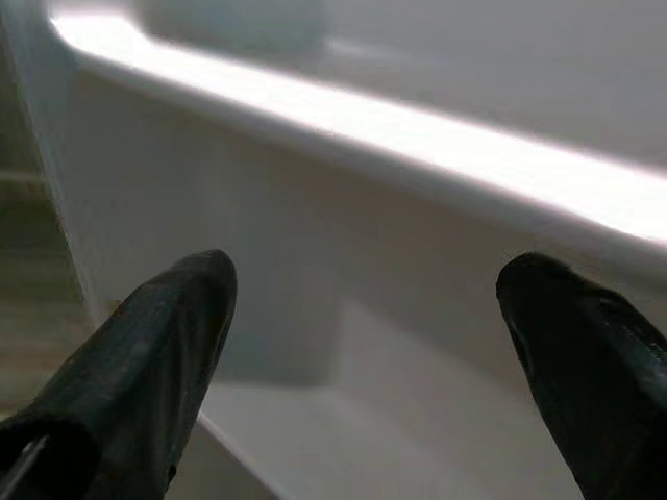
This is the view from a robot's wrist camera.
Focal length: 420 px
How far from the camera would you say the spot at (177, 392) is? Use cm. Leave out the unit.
6.8

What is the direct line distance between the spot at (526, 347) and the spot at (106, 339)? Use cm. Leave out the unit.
7.8

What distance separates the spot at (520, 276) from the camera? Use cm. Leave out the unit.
9.1

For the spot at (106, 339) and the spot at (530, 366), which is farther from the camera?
spot at (530, 366)

